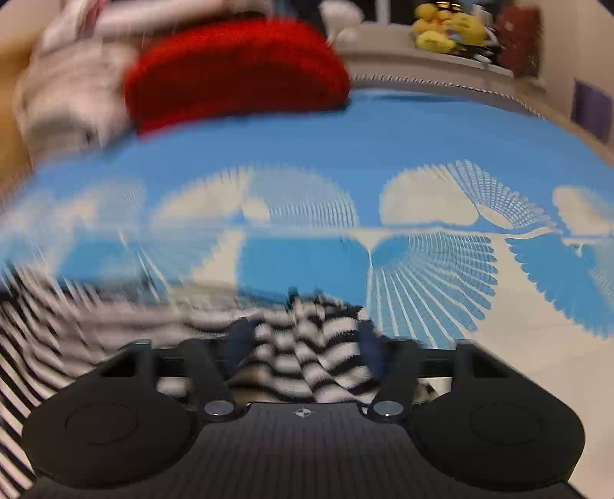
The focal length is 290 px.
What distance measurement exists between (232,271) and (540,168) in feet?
1.88

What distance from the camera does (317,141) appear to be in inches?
19.72

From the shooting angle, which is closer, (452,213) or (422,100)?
(452,213)

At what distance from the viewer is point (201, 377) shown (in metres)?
0.07

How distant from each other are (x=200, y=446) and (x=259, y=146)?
1.739 ft

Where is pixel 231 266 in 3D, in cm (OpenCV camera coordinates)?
(-7.5, 0.8, 27.9)

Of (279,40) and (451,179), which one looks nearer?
(451,179)

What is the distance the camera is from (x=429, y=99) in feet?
2.33

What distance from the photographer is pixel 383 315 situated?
0.23m

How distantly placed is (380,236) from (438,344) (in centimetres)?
13.3

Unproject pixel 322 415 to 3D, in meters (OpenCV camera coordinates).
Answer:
(0.003, 0.034, 0.055)

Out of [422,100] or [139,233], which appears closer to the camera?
[139,233]

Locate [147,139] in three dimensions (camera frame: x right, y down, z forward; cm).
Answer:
(-43.7, -32.3, 64.9)

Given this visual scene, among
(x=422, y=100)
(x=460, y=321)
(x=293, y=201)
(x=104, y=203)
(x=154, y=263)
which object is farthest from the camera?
(x=422, y=100)

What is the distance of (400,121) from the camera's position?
56.2 cm

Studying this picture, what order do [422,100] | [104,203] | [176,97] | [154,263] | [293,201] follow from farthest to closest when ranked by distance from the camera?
[422,100], [176,97], [104,203], [293,201], [154,263]

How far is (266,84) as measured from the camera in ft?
1.84

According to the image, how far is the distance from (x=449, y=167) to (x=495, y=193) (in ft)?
0.29

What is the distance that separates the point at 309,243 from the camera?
29.5 centimetres

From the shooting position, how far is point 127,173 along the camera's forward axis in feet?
1.66

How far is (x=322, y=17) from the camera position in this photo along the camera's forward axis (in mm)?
600

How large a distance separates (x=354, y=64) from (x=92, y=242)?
1036 mm

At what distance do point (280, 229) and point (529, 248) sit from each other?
0.966 feet
